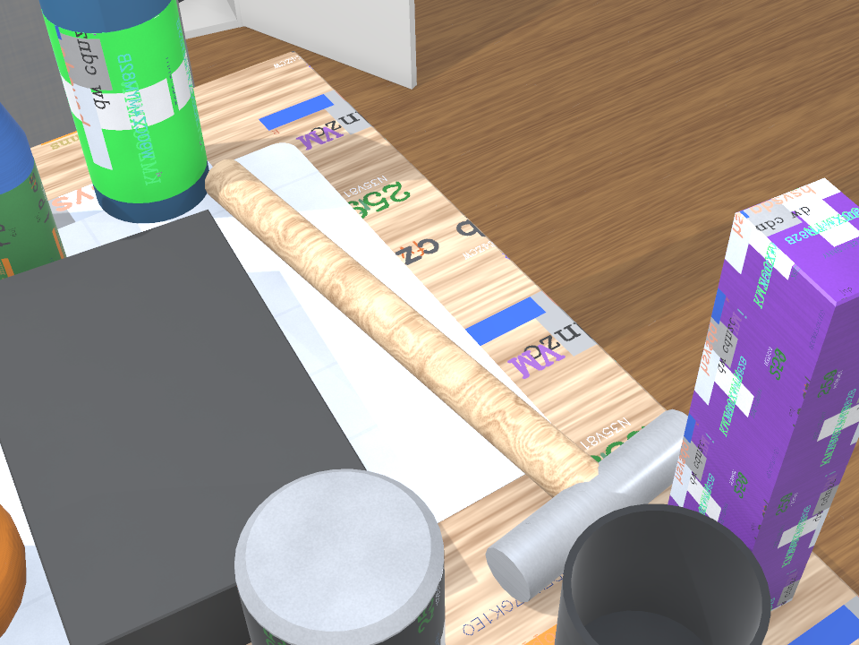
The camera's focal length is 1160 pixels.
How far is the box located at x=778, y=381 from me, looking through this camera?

37.3 cm

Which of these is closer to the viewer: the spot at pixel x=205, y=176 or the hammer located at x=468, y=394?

The hammer located at x=468, y=394

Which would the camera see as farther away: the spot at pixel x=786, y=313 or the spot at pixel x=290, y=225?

The spot at pixel x=290, y=225

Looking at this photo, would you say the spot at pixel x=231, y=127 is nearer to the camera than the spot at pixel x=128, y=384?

No

